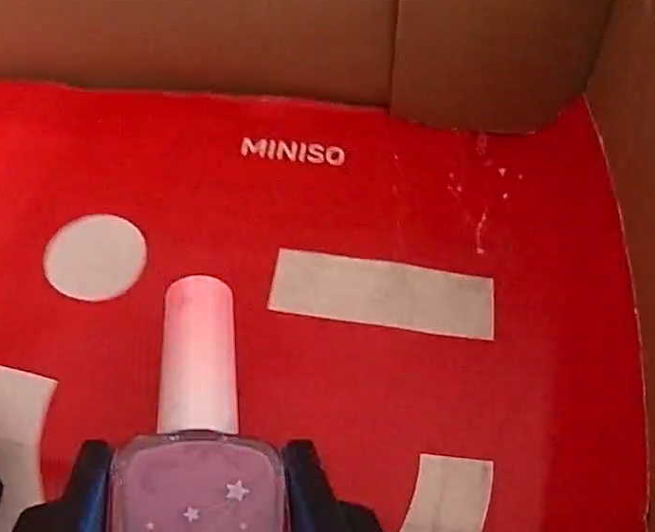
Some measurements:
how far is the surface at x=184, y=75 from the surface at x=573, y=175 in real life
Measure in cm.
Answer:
14.0
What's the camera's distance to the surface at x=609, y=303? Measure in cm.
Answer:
14.3
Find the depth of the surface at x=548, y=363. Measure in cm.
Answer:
15.2
